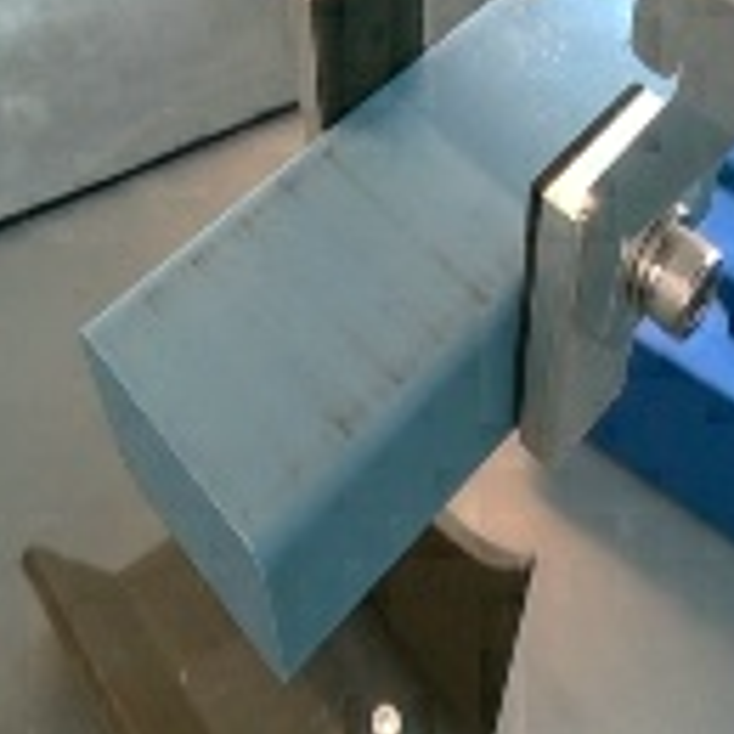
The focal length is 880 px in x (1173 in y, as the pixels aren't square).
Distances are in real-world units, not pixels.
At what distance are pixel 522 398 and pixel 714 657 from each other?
22.9 cm

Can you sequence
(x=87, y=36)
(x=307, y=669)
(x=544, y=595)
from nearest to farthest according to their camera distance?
(x=307, y=669)
(x=544, y=595)
(x=87, y=36)

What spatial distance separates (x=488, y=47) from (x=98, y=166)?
0.349 metres

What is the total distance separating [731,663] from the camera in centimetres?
32.0

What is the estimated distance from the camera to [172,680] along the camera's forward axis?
0.292 m

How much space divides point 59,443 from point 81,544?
0.142 ft

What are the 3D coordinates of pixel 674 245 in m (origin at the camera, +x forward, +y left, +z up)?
(0.117, -0.041, 0.012)

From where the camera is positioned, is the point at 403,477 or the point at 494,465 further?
the point at 494,465

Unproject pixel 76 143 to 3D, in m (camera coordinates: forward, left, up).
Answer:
(0.459, 0.145, 0.083)

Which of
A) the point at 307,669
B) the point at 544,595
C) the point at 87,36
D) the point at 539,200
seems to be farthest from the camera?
the point at 87,36

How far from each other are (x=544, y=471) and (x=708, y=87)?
0.901 ft

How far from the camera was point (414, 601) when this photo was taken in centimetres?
29.5

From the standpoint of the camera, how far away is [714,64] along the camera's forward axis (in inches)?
4.12

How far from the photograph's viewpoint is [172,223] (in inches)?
17.92

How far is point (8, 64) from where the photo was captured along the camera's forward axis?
447 mm

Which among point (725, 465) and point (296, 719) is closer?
point (296, 719)

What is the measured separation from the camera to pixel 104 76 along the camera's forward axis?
1.540ft

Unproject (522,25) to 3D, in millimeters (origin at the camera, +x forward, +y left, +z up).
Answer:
(156, -27, 44)

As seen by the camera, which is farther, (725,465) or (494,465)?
(494,465)

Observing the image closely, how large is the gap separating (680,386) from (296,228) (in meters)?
0.251

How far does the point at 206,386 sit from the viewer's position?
119mm

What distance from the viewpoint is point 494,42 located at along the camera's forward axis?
0.154m

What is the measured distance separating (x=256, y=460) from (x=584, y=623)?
0.245 m
